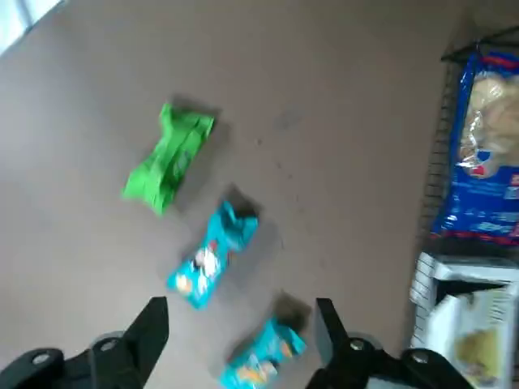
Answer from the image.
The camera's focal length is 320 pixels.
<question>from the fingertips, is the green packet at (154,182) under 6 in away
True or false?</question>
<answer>False</answer>
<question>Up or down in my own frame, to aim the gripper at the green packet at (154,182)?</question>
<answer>up</answer>
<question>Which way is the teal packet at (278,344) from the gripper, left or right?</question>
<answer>right</answer>
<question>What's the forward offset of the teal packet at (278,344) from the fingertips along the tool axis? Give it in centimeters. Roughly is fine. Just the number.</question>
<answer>21</answer>
